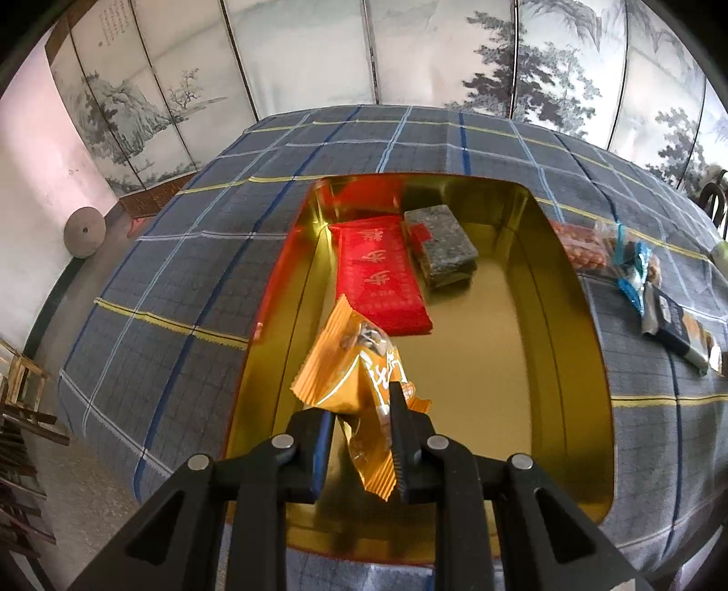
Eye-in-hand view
> What depth does the camera see the gold tin @ <568, 363> at?
13.0 cm.
> Is the orange-wrapped snack @ <355, 368> more in the foreground than the red packet @ <382, 277>?
Yes.
> In this picture, how far from the camera is the spot at pixel <171, 403>?
16.4 cm.
> how far is the gold tin @ <568, 363> from the orange-wrapped snack @ <355, 368> in real life
13.0 cm.
> Farther one, the spot at pixel <203, 160> or the dark speckled block @ <441, 245>?
The spot at pixel <203, 160>.
> Taking the spot at pixel <257, 423> as the reference, how far behind it is the spot at pixel <472, 348> in depth?
4.0 cm.
